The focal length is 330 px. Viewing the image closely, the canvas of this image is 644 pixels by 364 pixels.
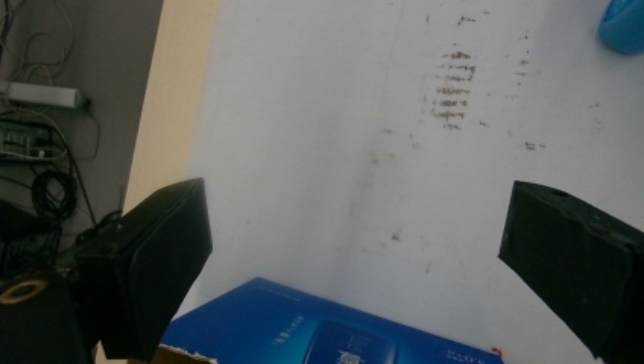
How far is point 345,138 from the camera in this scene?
0.331 meters

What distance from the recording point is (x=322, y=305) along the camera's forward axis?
1.039 feet

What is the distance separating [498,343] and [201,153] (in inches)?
13.90

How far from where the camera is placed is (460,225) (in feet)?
0.995

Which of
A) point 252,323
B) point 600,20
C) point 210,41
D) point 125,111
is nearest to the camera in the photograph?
point 252,323

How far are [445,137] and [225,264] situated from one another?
10.42 inches

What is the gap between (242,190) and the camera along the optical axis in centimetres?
35.9

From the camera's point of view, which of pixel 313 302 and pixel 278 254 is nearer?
pixel 313 302

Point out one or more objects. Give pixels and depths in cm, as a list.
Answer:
- bottle [623, 26]: 24.9 cm

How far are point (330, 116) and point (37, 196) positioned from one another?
146.8cm

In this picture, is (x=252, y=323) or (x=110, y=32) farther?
(x=110, y=32)

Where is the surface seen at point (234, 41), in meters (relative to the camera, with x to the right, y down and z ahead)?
(-0.096, -0.155, 0.361)

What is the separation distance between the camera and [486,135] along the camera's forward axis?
0.979 ft

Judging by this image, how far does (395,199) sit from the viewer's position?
318mm

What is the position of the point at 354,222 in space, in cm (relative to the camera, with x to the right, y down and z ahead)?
(3.2, 4.0, 32.8)

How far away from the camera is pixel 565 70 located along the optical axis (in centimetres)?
28.3

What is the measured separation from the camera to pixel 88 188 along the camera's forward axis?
1.252m

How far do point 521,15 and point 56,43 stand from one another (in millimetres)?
1634
